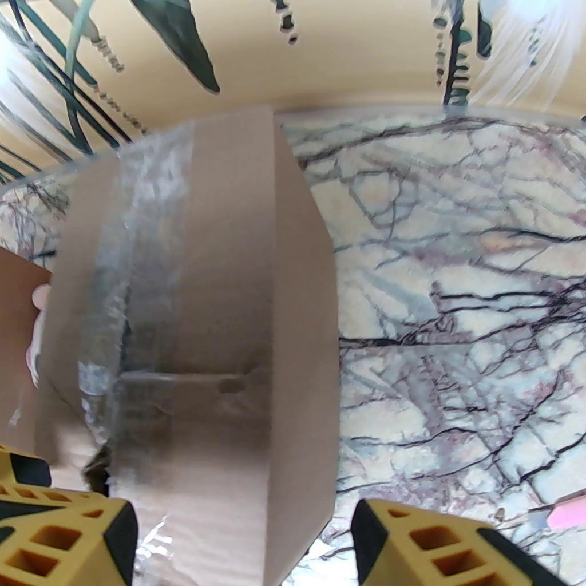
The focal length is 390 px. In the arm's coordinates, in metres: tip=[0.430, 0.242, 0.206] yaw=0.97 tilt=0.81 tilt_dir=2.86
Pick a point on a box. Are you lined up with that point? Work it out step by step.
Box: at (224, 452)
Where the gripper would land if lowered straight down: (318, 445)
Offset right in the image: about -0.024 m
Offset up in the image: about 0.004 m
Image right, in the arm's axes = (cos(yaw), sin(yaw)) = (cos(0.97), sin(0.97)) = (0.565, 0.825)
Image up, in the arm's axes = (-sin(yaw), cos(yaw)) = (-0.825, 0.565)
Move = offset right * image right + offset up * image up = -0.024 * (0.565, 0.825) + 0.004 * (-0.825, 0.565) = (-0.017, -0.018) m
Goal = tip + move = (0.430, 0.242) + (-0.017, -0.018) = (0.413, 0.224) m
Length of the move = sqrt((-0.017)^2 + (-0.018)^2) = 0.025 m
Lined up (within 0.02 m)? 0.025 >= 0.02, so no
